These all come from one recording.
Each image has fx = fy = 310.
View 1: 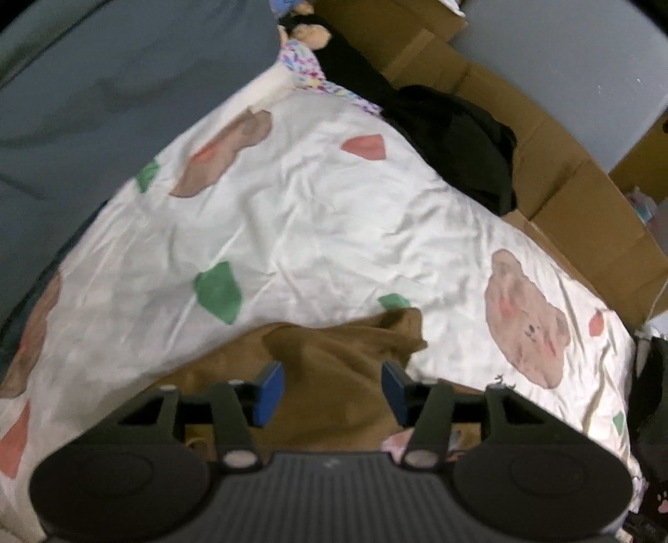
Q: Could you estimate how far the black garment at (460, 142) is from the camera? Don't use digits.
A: forty-five centimetres
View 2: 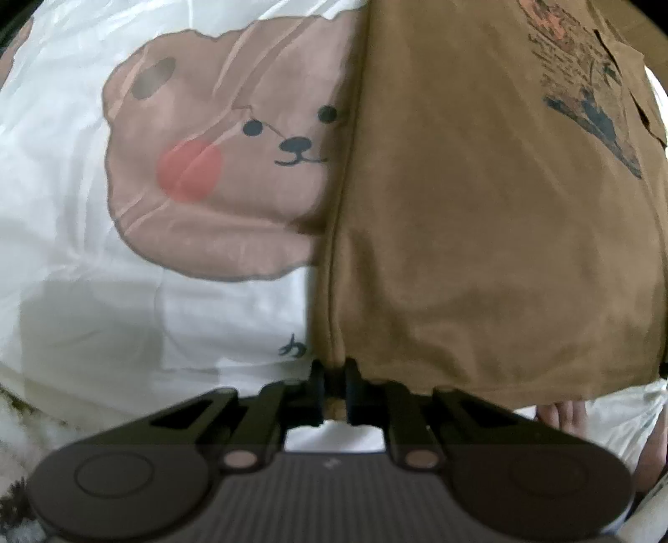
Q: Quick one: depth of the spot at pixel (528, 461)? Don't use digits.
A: five centimetres
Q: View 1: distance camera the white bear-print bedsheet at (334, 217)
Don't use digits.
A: thirty-nine centimetres
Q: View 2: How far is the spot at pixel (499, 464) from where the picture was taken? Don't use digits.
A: five centimetres
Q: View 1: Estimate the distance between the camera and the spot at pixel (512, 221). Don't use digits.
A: fifty-seven centimetres
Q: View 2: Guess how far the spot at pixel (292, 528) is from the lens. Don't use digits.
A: four centimetres
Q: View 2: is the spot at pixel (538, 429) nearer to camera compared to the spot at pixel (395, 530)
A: no
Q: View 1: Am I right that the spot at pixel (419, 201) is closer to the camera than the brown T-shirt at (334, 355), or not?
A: no
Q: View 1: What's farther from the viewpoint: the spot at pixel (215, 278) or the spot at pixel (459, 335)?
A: the spot at pixel (459, 335)
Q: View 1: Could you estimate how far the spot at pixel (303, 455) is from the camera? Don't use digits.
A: six centimetres
